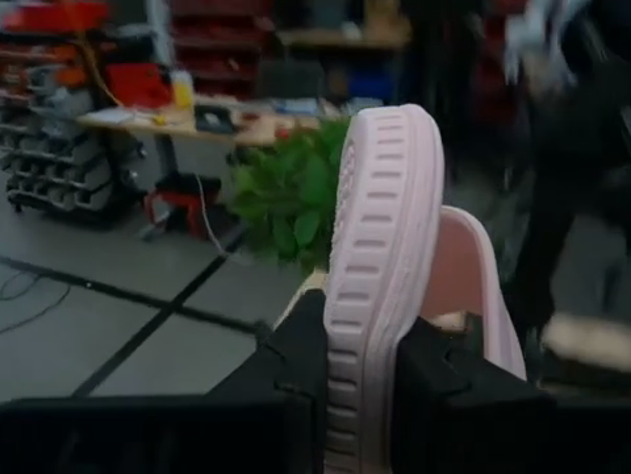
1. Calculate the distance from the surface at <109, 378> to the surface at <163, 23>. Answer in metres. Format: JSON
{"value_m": 4.493}
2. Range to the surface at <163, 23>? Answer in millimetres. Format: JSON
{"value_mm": 4957}
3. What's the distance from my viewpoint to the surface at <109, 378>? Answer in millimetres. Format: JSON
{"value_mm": 1865}
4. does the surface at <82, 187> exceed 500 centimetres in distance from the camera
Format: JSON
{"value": false}
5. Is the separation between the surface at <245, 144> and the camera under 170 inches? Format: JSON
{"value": true}
